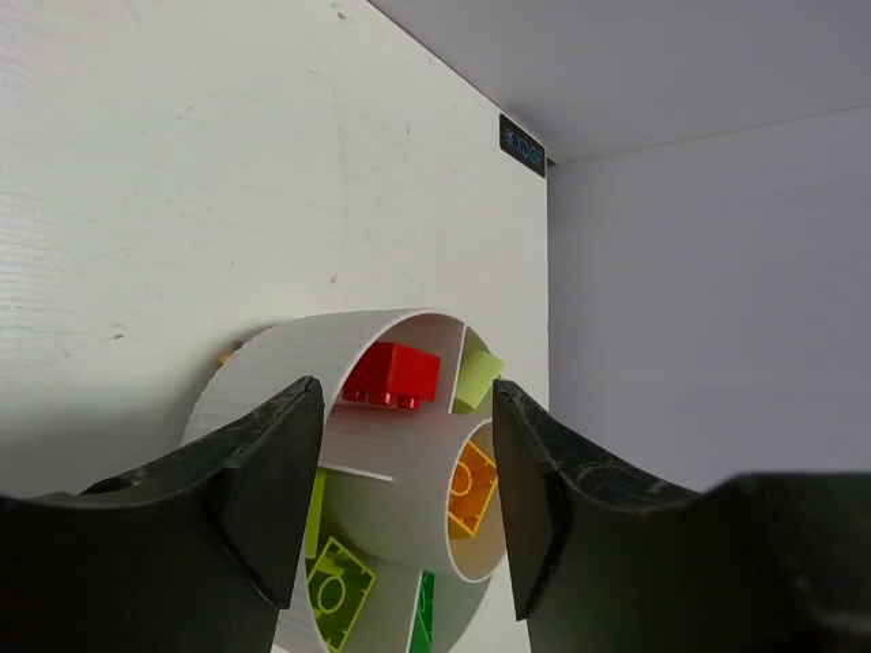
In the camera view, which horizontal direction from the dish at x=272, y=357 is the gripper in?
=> right
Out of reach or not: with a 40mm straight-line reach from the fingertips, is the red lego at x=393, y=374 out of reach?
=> Yes.
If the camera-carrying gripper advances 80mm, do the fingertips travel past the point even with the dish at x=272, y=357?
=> Yes.
